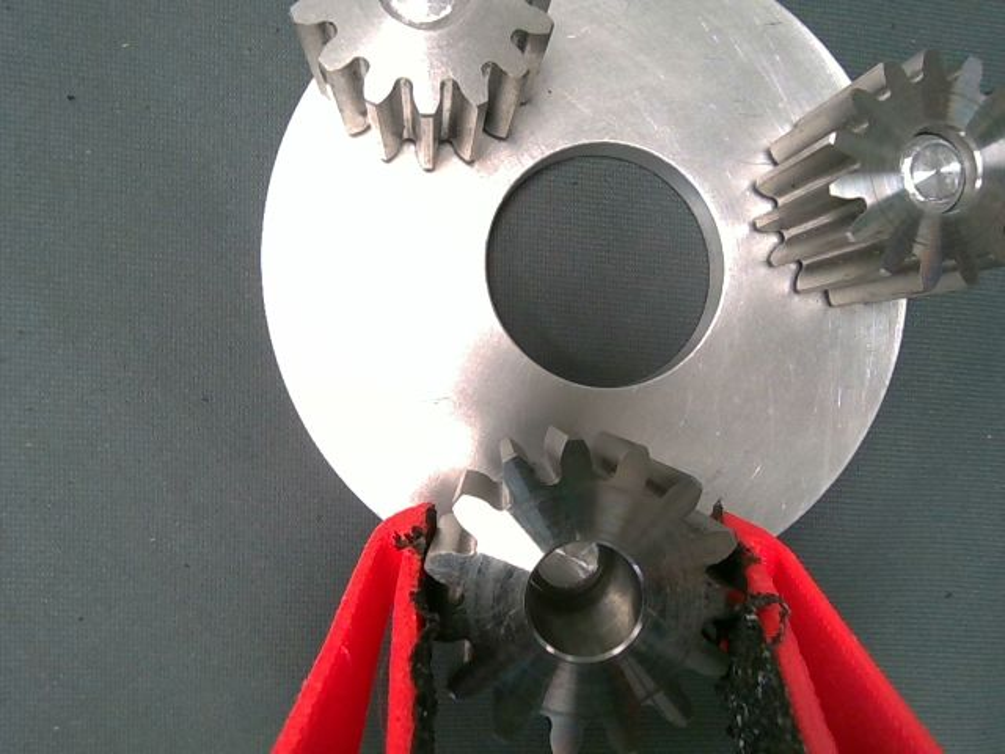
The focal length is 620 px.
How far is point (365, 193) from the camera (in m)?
0.122
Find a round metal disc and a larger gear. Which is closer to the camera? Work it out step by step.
Round metal disc: pixel (405, 376), depth ≈ 12.5 cm
Larger gear: pixel (584, 613), depth ≈ 7.9 cm
Compare the depths: 7.9 < 12.5
Closer to the camera: larger gear
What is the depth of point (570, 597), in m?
0.081
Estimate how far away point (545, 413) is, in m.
0.128
